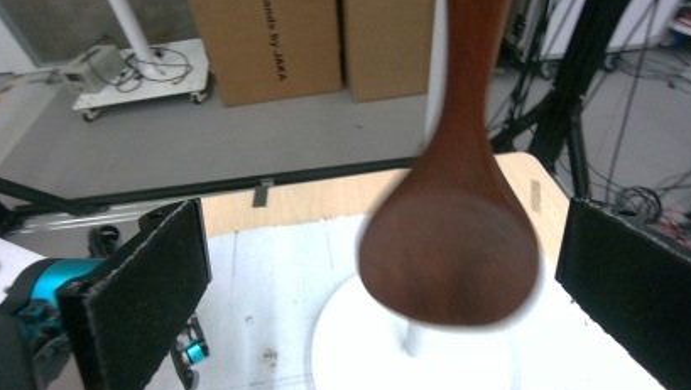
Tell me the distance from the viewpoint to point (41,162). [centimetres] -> Roughly 174.0 centimetres
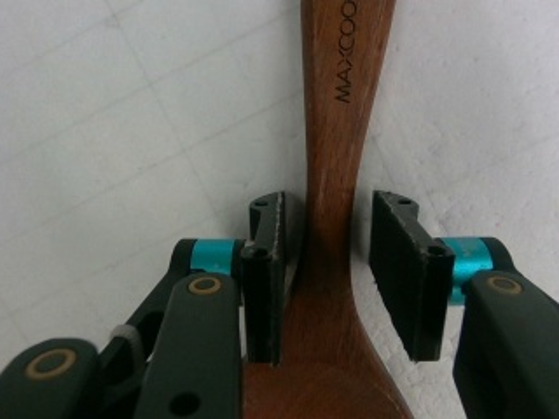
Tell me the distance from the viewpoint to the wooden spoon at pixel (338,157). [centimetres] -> Roughly 8.4 centimetres
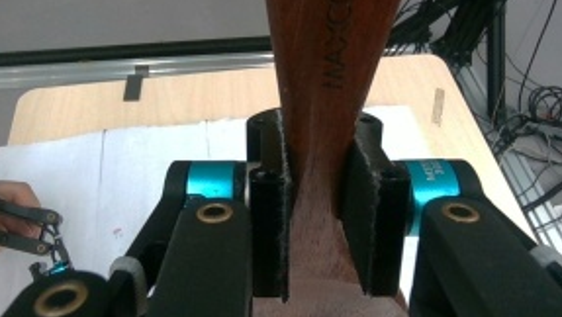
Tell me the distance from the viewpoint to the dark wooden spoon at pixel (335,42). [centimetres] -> Roughly 6.7 centimetres
